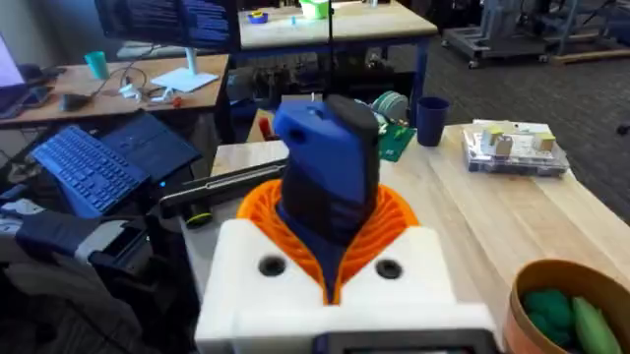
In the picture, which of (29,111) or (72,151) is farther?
(29,111)

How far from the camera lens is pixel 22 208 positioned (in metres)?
0.44

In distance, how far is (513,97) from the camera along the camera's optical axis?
3.01 m

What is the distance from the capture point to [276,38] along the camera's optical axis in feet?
6.89

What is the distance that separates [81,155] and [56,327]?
1034 millimetres

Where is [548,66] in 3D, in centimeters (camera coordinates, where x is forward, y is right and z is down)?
(355.8, 226.7, -104.3)

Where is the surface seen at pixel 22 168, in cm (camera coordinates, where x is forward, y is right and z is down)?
(242.9, -201.1, -1.9)

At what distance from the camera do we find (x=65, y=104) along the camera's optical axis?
1.41 m

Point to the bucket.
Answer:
[517,299]

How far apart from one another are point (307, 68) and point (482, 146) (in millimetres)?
2288

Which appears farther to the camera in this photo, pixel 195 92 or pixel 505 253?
pixel 195 92

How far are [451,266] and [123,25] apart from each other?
1.55m

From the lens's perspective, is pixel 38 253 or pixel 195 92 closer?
pixel 38 253

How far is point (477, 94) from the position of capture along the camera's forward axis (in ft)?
10.18

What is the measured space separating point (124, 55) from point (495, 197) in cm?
197.2

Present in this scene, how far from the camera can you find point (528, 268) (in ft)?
1.47

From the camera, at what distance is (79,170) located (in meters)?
0.86

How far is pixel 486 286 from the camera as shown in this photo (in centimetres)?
54.2
